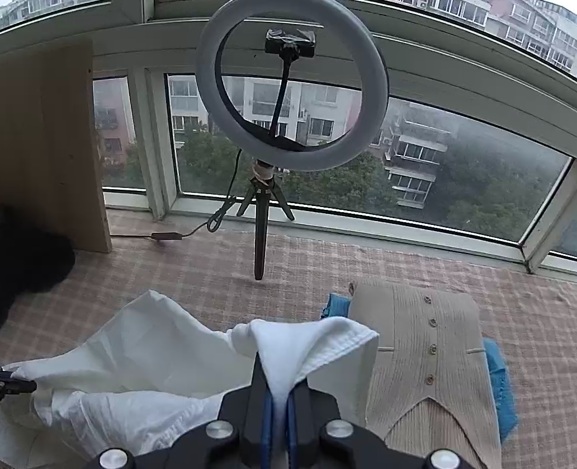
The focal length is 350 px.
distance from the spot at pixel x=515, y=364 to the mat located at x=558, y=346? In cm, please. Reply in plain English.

I'd say 15.8 centimetres.

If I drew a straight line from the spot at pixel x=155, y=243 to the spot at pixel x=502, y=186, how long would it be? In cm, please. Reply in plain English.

About 74.1 centimetres, straight-line.

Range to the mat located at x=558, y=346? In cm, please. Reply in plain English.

Roughly 54.3 centimetres from the viewpoint.

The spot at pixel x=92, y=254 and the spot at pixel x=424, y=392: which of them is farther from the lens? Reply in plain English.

The spot at pixel x=92, y=254 is further away.

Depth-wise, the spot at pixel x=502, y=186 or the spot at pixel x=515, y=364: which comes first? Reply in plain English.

The spot at pixel x=515, y=364 sits closer.

